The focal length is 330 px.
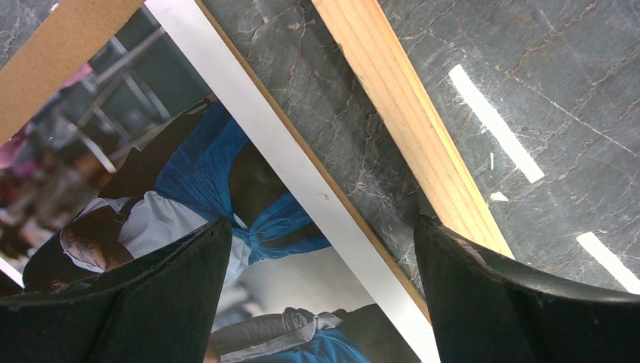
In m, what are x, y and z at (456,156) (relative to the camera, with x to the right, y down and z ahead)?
(0.054, -0.011, 0.135)

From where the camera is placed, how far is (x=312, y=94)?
13.5 cm

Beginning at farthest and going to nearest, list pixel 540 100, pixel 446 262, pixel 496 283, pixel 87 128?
pixel 87 128
pixel 540 100
pixel 446 262
pixel 496 283

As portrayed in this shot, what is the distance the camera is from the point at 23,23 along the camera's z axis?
0.443 ft

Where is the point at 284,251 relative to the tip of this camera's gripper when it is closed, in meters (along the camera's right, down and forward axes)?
(-0.018, 0.015, 0.011)

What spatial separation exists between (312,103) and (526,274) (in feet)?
0.317

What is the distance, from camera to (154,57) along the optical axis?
0.136 meters

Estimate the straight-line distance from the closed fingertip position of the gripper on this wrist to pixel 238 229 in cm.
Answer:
4.1

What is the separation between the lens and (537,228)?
0.147 meters

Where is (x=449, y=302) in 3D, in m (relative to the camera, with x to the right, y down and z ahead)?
(0.041, 0.039, 0.106)

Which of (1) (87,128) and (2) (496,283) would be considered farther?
(1) (87,128)

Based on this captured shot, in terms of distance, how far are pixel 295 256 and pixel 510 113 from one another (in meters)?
0.115

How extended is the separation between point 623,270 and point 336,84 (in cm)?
15.8

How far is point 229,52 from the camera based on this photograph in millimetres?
129

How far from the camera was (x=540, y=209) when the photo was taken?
14.4 cm

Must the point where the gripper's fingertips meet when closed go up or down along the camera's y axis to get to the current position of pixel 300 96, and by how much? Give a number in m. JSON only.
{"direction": "up", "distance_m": 0.054}

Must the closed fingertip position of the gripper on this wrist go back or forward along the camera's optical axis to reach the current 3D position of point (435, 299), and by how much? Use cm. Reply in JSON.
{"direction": "back", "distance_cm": 3.1}

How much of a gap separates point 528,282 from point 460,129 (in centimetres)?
7.6

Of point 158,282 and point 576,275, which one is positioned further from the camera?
point 576,275

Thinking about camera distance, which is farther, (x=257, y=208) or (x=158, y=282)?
(x=257, y=208)

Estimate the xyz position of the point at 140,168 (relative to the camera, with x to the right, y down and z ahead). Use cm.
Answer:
(-8.7, -0.7, 15.3)

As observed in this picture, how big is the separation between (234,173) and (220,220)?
25mm

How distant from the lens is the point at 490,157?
0.138 metres

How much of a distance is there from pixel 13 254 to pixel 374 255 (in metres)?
0.196

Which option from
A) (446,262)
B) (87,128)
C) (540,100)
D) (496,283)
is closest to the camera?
(496,283)

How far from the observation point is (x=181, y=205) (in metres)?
0.158

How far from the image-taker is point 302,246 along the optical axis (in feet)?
0.520
